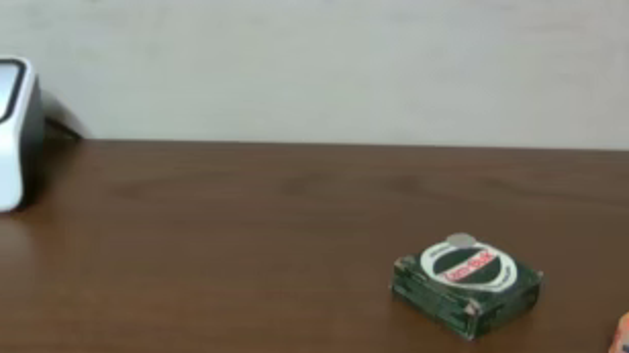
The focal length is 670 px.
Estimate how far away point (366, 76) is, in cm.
58.5
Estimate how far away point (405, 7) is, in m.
0.553
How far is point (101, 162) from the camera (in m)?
0.590
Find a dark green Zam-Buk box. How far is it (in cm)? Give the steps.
Location: (464, 282)
Endpoints: (410, 255), (520, 314)
Size in pixels = √((520 - 410)² + (314 - 255)²) = 125 px
Actual size ≈ 7.1 cm
Distance from the camera = focal length × actual size / size in pixels = 670 × 7.1 / 125 = 38.1 cm
